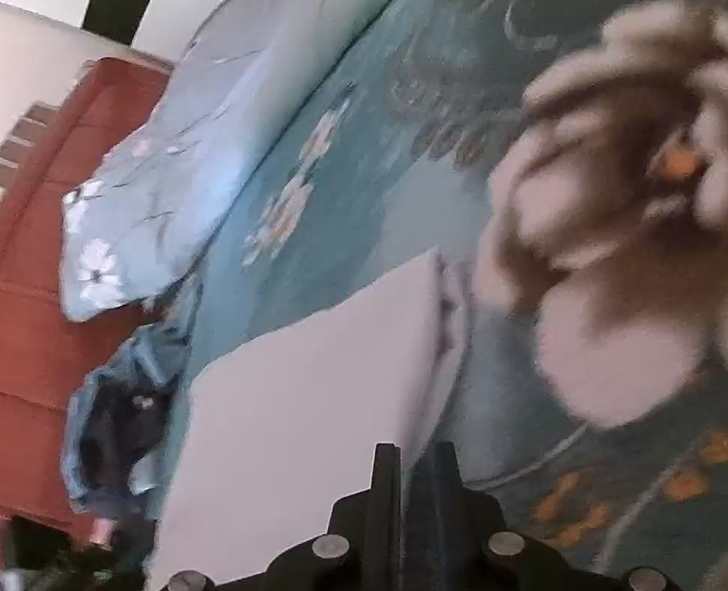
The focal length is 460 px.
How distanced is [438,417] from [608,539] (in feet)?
0.253

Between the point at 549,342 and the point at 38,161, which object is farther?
the point at 38,161

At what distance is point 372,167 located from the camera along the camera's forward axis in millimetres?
298

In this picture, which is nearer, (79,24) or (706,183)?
(706,183)

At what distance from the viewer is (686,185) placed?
0.105 metres

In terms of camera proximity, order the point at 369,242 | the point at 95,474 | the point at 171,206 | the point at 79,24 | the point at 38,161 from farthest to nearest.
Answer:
the point at 79,24, the point at 38,161, the point at 171,206, the point at 95,474, the point at 369,242

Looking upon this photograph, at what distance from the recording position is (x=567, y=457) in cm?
11.2

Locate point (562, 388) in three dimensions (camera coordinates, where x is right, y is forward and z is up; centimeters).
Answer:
(5.7, 12.1, -2.6)

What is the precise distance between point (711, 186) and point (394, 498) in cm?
11.7

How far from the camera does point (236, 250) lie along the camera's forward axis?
1.939 feet

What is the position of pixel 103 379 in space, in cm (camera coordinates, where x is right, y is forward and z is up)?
(-40.6, 62.5, -12.0)

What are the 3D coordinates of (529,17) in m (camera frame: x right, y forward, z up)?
(0.084, 0.205, 0.153)

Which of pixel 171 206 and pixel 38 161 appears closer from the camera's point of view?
pixel 171 206

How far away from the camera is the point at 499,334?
0.151 metres

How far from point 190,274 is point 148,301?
312 millimetres

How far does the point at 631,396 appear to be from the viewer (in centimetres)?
10.2

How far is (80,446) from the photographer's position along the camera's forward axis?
554mm

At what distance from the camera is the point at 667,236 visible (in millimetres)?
106

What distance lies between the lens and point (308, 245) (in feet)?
1.167

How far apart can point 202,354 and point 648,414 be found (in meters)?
0.550

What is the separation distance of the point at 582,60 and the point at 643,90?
0.043m

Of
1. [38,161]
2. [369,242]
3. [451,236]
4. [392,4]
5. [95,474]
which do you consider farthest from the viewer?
[38,161]

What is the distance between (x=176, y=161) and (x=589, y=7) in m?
0.942
